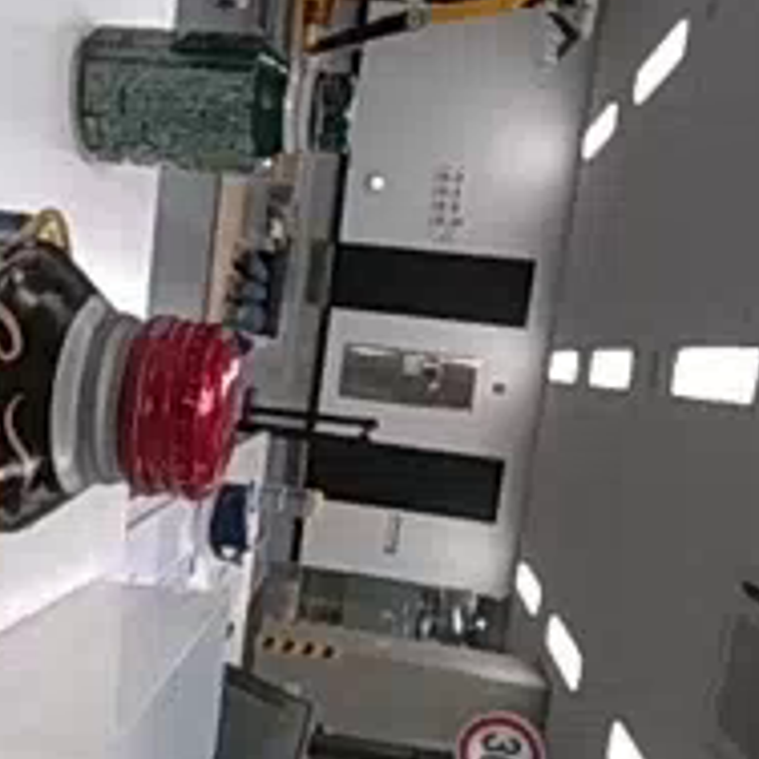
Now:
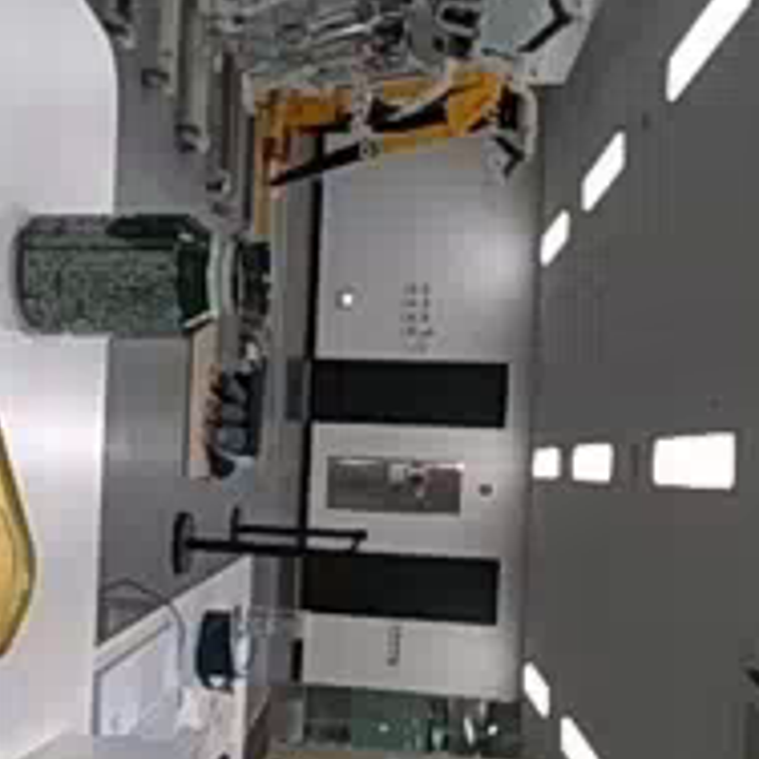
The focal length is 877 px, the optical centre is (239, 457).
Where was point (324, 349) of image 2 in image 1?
[349, 233]
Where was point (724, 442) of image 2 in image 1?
[750, 356]
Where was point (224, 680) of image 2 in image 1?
[234, 551]
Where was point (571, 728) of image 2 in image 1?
[558, 627]
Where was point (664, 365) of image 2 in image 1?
[698, 273]
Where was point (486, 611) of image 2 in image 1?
[487, 509]
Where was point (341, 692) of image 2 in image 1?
[336, 576]
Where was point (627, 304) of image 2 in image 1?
[668, 207]
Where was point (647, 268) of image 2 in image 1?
[694, 169]
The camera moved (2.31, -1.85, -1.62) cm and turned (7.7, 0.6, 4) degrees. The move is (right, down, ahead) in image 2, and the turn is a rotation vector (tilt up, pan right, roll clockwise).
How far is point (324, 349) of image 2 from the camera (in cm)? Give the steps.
Same point in image 1: (349, 233)
Lens distortion: small
Corrected for the turn = (349, 233) rotated by (-7.7, -0.6, -4) degrees = (326, 349)
Parallax in x = 326 − 324 = 2 px, too small to triangulate
Depth by eye ≈ 1110.7 cm
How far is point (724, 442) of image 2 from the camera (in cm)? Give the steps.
Same point in image 1: (750, 356)
Lens distortion: small
Corrected for the turn = (750, 356) rotated by (-7.7, -0.6, -4) degrees = (729, 440)
Parallax in x = 729 − 724 = 5 px, too small to triangulate
Depth by eye ≈ 456.4 cm
